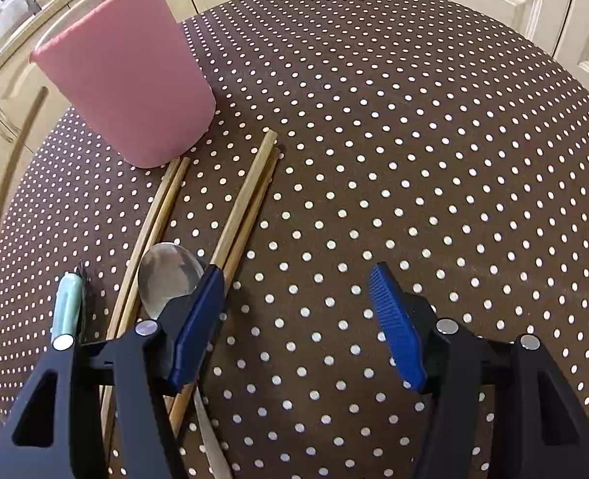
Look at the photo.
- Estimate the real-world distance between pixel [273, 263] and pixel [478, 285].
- Approx. 117 millimetres.
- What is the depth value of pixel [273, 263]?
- Approx. 170 millimetres.
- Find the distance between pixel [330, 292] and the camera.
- Approx. 159 millimetres.
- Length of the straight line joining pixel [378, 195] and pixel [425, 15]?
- Approx. 239 millimetres.
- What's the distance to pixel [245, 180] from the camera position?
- Approx. 181 millimetres.
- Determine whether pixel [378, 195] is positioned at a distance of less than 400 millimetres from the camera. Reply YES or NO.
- YES.
